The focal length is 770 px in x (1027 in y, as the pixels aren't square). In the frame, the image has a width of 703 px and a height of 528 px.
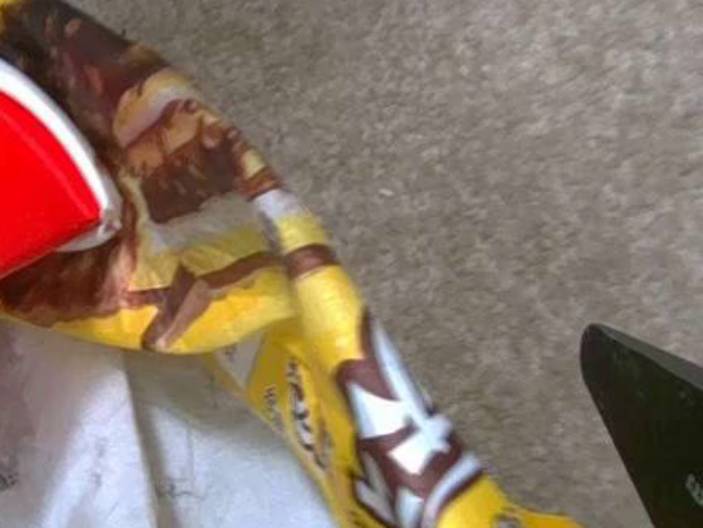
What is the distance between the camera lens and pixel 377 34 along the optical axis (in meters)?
0.206

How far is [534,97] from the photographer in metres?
0.207

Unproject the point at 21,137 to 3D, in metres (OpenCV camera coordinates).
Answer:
(-0.060, -0.018, 0.135)

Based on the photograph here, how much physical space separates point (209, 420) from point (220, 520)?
0.053ft

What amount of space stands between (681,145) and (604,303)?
39mm

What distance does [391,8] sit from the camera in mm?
209

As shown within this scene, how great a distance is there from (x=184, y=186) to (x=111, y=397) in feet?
0.123

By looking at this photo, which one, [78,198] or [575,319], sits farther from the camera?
[575,319]

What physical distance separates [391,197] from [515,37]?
0.048 meters

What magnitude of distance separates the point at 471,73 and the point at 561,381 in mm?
62

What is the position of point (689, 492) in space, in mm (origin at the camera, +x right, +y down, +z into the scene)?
(43, 22, 108)

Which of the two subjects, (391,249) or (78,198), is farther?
(391,249)

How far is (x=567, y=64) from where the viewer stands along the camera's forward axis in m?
0.211

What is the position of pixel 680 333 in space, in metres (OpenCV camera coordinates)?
(0.074, 0.013, 0.194)

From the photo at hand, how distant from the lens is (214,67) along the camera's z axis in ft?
0.643

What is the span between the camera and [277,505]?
6.33 inches

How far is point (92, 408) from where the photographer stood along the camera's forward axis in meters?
0.149

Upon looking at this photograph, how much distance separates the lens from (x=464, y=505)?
0.336 ft

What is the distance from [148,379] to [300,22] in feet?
0.272

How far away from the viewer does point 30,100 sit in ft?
0.452
